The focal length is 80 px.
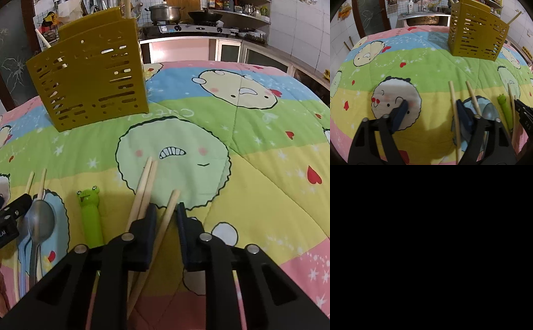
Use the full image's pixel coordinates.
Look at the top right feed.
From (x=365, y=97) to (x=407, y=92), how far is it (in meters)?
0.09

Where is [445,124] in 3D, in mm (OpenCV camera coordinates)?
(20, 62, 96)

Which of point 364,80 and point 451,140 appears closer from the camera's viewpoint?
point 451,140

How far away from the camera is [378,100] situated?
112 mm

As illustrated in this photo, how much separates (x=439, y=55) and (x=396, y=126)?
0.16 m

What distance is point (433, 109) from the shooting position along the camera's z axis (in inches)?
4.31

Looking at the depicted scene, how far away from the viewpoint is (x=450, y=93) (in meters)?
0.12

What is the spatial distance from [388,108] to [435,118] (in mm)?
75

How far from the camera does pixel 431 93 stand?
123 mm

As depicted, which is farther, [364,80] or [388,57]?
[388,57]

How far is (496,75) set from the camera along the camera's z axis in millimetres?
144

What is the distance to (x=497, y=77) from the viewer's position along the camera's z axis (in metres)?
0.14

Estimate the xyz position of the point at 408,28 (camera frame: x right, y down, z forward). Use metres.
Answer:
(-0.102, -0.232, 0.280)

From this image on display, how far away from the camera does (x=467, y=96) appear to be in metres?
0.12

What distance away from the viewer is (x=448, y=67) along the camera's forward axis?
0.15m

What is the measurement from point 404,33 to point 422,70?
0.21 meters

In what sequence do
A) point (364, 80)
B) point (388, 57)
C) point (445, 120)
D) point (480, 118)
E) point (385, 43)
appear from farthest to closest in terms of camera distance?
1. point (385, 43)
2. point (388, 57)
3. point (364, 80)
4. point (445, 120)
5. point (480, 118)
